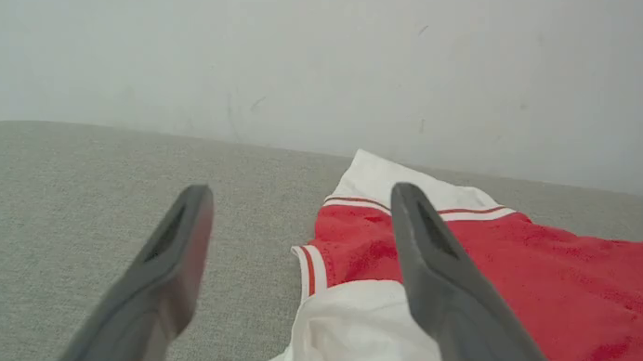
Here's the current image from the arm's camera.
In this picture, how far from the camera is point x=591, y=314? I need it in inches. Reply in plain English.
It's roughly 11.5 inches from the lens.
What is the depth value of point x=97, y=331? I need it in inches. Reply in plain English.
Its depth is about 2.7 inches.
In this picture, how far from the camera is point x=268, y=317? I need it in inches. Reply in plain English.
10.8 inches from the camera.
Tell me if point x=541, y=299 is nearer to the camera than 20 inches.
yep
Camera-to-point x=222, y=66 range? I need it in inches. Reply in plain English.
Approximately 23.3 inches.
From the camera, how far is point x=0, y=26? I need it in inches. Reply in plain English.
22.7 inches, roughly.
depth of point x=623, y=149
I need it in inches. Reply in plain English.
Somewhere near 24.6 inches.
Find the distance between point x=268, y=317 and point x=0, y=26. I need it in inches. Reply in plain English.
The distance is about 22.5 inches.
